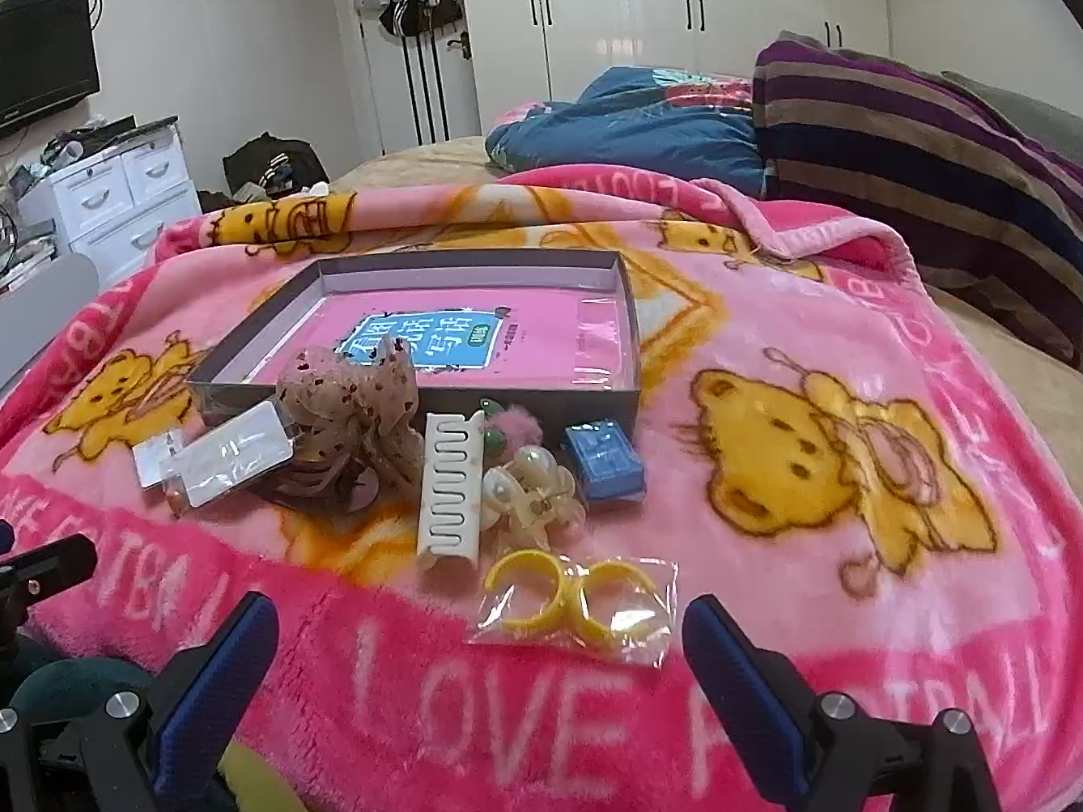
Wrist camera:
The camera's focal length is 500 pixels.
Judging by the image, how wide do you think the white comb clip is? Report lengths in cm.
2.8cm
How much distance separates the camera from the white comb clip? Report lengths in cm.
22.3cm
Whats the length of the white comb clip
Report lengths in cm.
6.8cm
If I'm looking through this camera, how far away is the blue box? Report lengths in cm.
23.7cm
